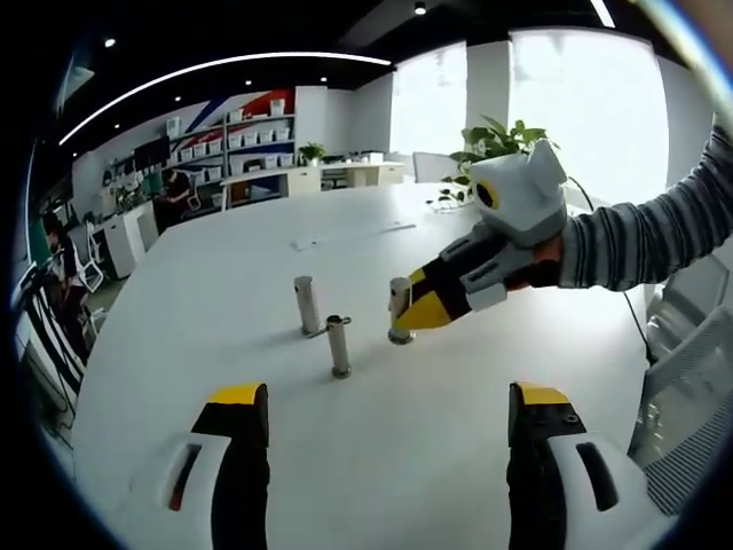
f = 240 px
Query: Tell me the distance from the viewpoint to the surface at (487, 409).
[A] 11 inches
[B] 7 inches
[C] 16 inches
Result: [B]
Query: What's the z-distance of the surface at (416, 105) from the camera?
[A] 124 inches
[B] 70 inches
Result: [A]
Query: Estimate the real-world distance between the surface at (289, 245) and the surface at (423, 315).
[A] 8 inches
[B] 5 inches
[C] 14 inches
Result: [C]
Query: how far is it the surface at (580, 196) to the surface at (589, 281)
[A] 44 inches
[B] 93 inches
[C] 64 inches
Result: [B]
Query: Give me the range from the camera to the surface at (423, 315).
[A] 8 inches
[B] 2 inches
[C] 4 inches
[D] 15 inches
Result: [A]
Query: Need depth of the surface at (289, 245) from the camera.
[A] 26 inches
[B] 19 inches
Result: [B]
Query: what is distance between the surface at (487, 409) and the surface at (416, 105)
[A] 90 inches
[B] 166 inches
Result: [B]
